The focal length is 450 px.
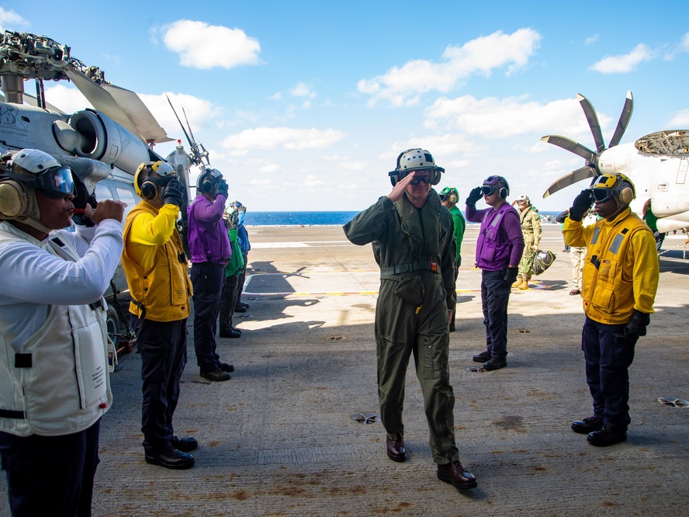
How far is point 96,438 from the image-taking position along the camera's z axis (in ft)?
6.60

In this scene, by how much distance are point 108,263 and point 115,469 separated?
1979 mm

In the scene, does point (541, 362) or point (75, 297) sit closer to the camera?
point (75, 297)

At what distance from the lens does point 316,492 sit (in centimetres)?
284

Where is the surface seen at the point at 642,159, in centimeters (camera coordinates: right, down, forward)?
(809, -269, 1233)

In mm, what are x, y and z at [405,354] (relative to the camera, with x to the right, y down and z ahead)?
(420, 665, 3118)

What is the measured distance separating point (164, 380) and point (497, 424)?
105 inches

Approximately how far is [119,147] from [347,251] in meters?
13.6

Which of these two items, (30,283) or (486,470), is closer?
(30,283)

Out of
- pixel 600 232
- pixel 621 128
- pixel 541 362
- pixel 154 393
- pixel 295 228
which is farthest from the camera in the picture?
pixel 295 228

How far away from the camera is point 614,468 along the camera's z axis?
3121 millimetres

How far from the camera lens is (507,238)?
16.9 feet

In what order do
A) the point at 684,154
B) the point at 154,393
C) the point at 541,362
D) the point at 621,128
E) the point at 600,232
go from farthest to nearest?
the point at 621,128 → the point at 684,154 → the point at 541,362 → the point at 600,232 → the point at 154,393

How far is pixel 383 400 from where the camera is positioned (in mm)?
3195

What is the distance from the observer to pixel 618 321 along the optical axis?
11.1 ft

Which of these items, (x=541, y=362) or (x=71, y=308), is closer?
(x=71, y=308)

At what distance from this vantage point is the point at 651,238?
3336 millimetres

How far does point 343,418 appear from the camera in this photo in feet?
12.7

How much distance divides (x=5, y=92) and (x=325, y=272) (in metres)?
8.33

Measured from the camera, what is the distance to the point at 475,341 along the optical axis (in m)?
6.17

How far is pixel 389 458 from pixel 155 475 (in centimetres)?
162

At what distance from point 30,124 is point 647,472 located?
676 cm

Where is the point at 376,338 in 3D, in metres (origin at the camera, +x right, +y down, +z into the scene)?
(0.23, 0.58, 3.23)
